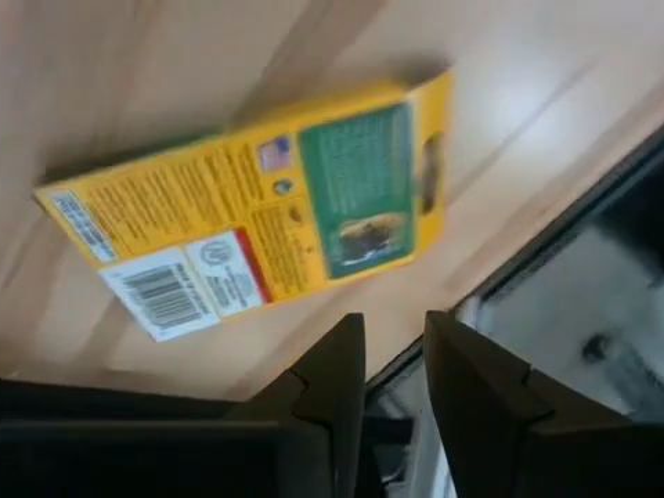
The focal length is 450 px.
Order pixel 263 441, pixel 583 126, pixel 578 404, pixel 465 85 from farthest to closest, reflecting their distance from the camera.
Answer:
pixel 583 126, pixel 465 85, pixel 578 404, pixel 263 441

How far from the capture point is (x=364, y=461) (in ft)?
0.771

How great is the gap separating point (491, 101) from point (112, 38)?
10.6 cm

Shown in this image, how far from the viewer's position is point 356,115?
0.119 m

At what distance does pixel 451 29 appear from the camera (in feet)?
0.390

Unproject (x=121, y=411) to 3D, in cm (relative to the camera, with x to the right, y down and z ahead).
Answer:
(-8.8, 6.8, 19.2)

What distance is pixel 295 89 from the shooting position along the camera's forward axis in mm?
119

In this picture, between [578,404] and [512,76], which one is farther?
[512,76]

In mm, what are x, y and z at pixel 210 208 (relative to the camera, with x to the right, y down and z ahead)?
(-33, -11, 127)

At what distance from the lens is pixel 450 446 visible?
0.277 feet

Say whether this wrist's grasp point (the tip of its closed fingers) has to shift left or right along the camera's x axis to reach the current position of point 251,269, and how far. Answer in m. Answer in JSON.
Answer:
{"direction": "left", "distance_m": 0.043}

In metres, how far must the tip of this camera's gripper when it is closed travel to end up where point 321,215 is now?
0.048

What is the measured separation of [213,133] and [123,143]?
0.073ft

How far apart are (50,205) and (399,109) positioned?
0.301 ft

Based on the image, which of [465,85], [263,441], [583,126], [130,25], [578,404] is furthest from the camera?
[583,126]

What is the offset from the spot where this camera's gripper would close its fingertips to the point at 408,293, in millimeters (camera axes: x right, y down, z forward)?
(19, 0, 94)

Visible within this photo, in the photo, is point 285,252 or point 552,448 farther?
point 285,252

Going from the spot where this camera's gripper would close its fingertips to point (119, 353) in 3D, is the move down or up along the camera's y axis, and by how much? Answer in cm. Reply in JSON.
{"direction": "down", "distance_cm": 2.0}

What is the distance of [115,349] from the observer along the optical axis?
173 mm

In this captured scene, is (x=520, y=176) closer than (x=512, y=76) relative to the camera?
No

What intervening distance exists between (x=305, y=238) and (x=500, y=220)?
0.088 metres

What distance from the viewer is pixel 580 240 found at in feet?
0.664

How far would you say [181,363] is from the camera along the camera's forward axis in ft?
0.626

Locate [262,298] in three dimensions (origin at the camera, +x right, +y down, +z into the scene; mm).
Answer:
(-24, 17, 158)

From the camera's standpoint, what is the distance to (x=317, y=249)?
0.489ft

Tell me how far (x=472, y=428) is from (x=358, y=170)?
81 millimetres

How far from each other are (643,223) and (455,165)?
11.1 cm
